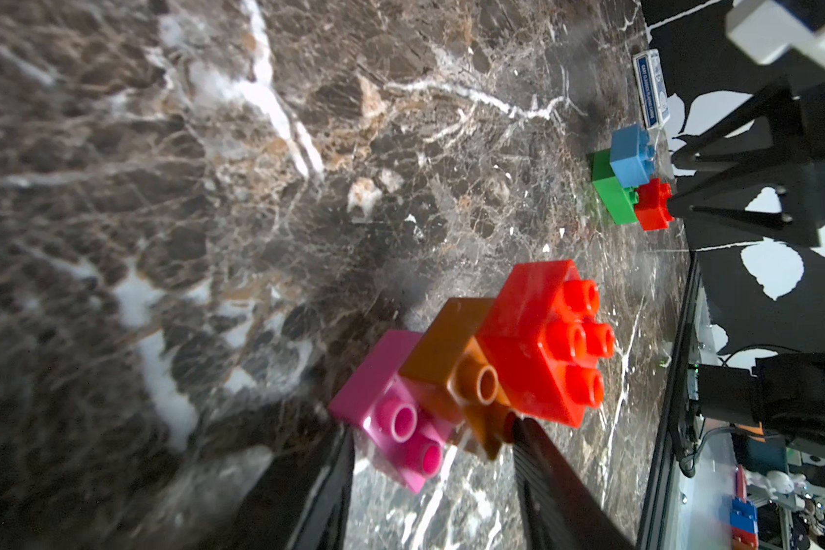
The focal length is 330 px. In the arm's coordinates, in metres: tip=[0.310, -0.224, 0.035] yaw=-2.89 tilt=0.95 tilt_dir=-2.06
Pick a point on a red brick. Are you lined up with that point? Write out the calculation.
Red brick: at (541, 338)
Going straight down, the gripper lands at: (427, 433)
Offset right in the picture: about 0.012 m
Offset up in the picture: about 0.026 m
Picture right, in the arm's axes = (cos(yaw), sin(yaw)) = (cos(-2.89), sin(-2.89)) = (-0.969, -0.249)
Picture up, in the arm's axes = (-sin(yaw), cos(yaw)) = (0.249, -0.969)
Move = offset right * picture right + offset up * picture up = 0.012 * (-0.969, -0.249) + 0.026 * (0.249, -0.969) = (-0.005, -0.028) m
Goal = tip + move = (0.310, -0.224) + (-0.005, -0.028) = (0.305, -0.252) m
Distance to move = sqrt((-0.005)^2 + (-0.028)^2) = 0.028 m
Lined up (within 0.02 m)? 0.028 >= 0.02, so no
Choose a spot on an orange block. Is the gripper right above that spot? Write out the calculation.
Orange block: at (479, 383)
Going straight down, the gripper lands at: (427, 433)
Offset right in the picture: about 0.000 m
Offset up in the picture: about 0.016 m
Picture right, in the arm's axes = (cos(yaw), sin(yaw)) = (cos(-2.89), sin(-2.89)) = (-0.969, -0.249)
Picture up, in the arm's axes = (-sin(yaw), cos(yaw)) = (0.249, -0.969)
Move = offset right * picture right + offset up * picture up = 0.000 * (-0.969, -0.249) + 0.016 * (0.249, -0.969) = (0.004, -0.016) m
Goal = tip + move = (0.310, -0.224) + (0.004, -0.016) = (0.314, -0.240) m
Distance to move = sqrt(0.004^2 + (-0.016)^2) = 0.016 m
Lined up (within 0.02 m)? 0.016 < 0.02, so yes
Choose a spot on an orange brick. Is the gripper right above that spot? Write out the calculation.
Orange brick: at (439, 359)
Going straight down, the gripper lands at: (427, 433)
Offset right in the picture: about -0.003 m
Offset up in the picture: about 0.020 m
Picture right, in the arm's axes = (cos(yaw), sin(yaw)) = (cos(-2.89), sin(-2.89)) = (-0.969, -0.249)
Picture up, in the arm's axes = (-sin(yaw), cos(yaw)) = (0.249, -0.969)
Move = offset right * picture right + offset up * picture up = -0.003 * (-0.969, -0.249) + 0.020 * (0.249, -0.969) = (0.008, -0.019) m
Goal = tip + move = (0.310, -0.224) + (0.008, -0.019) = (0.318, -0.243) m
Distance to move = sqrt(0.008^2 + (-0.019)^2) = 0.021 m
Lined up (within 0.02 m)? 0.021 >= 0.02, so no
